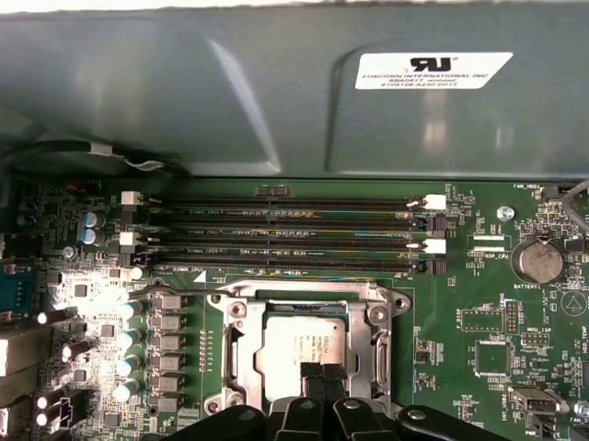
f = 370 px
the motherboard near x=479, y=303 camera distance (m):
0.180
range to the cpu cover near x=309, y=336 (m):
0.177
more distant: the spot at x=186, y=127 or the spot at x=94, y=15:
spot at x=186, y=127
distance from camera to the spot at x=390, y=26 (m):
0.064
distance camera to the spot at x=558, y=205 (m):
0.181
